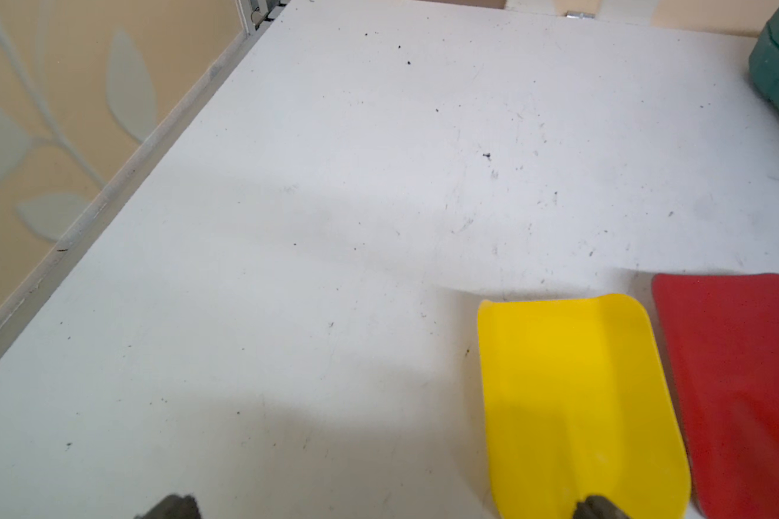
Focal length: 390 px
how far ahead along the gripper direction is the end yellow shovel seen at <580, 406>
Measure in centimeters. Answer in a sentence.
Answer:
To be level with the end yellow shovel seen at <580, 406>, the gripper must still advance 5 cm.
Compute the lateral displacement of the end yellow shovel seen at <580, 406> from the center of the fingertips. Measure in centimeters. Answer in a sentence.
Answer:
The left/right gap between the gripper fingers and the end yellow shovel seen at <580, 406> measures 7 cm to the right.
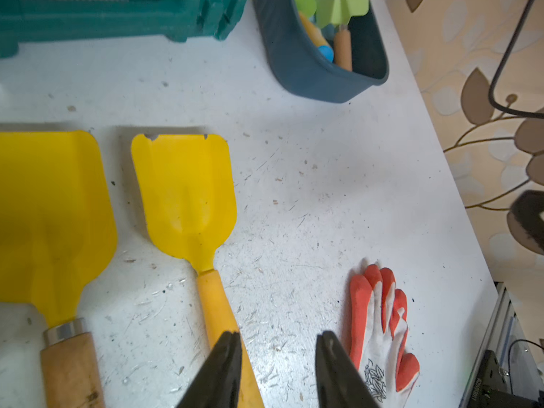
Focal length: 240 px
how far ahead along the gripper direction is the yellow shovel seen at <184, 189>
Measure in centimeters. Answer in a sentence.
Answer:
To be level with the yellow shovel seen at <184, 189>, the gripper must still advance 11 cm.
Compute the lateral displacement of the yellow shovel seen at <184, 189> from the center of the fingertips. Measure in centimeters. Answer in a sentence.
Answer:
The left/right gap between the gripper fingers and the yellow shovel seen at <184, 189> measures 7 cm to the left.
